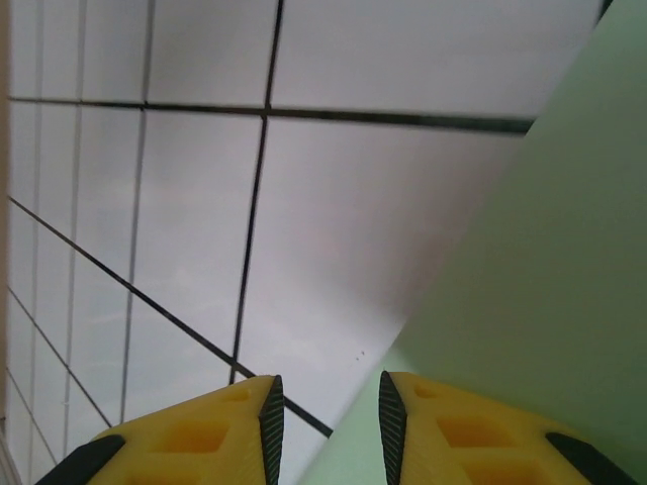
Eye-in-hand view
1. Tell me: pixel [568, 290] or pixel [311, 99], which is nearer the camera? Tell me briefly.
That's pixel [568, 290].
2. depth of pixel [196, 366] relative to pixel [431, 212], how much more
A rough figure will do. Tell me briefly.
Roughly 8 cm.
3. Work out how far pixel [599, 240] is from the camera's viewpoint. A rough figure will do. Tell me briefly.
The depth is 8 cm.
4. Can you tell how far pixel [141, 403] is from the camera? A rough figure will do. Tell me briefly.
The depth is 23 cm.
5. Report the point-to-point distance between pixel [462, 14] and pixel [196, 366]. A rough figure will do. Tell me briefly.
Close to 17 cm.
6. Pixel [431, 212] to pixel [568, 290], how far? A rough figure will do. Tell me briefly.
I'd say 4 cm.
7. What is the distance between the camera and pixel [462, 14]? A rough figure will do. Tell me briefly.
About 10 cm from the camera.
